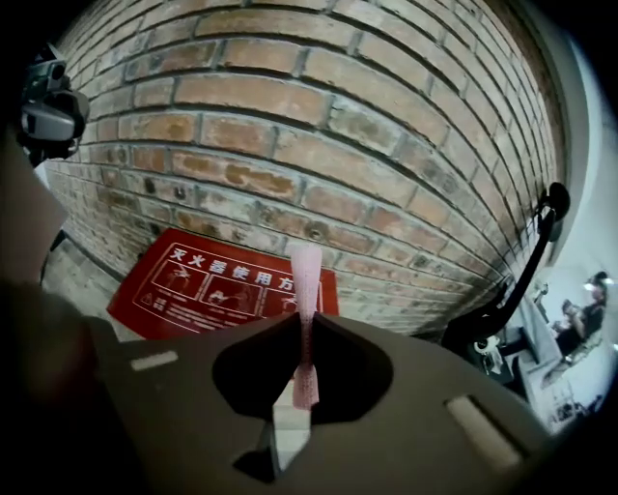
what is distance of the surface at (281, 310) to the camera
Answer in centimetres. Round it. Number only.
20

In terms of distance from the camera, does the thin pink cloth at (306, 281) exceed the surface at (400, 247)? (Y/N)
N

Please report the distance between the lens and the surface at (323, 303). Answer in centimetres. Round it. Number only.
24

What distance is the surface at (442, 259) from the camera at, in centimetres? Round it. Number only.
32

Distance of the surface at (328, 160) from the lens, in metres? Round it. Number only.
0.20

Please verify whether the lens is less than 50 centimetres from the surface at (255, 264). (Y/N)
Y

